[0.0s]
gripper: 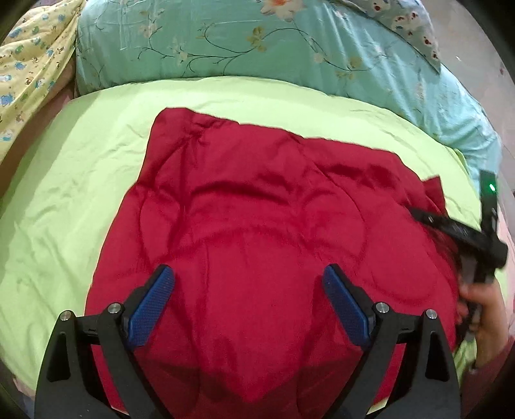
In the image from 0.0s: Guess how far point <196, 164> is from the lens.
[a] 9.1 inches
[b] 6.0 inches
[b]
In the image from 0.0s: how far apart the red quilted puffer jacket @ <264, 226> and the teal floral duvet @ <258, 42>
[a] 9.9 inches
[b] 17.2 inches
[b]
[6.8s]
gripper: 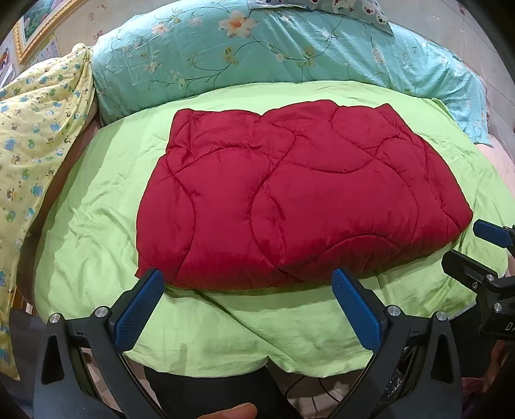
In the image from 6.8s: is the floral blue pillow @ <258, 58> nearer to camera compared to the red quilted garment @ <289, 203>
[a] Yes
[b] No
[b]
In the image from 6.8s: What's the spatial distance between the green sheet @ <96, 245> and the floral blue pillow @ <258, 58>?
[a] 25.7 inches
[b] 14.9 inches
[a]
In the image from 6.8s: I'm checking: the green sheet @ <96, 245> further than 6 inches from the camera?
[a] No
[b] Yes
[b]
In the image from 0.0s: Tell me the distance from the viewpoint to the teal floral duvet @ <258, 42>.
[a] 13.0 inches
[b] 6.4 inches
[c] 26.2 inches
[a]
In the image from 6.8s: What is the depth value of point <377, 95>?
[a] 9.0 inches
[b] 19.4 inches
[b]
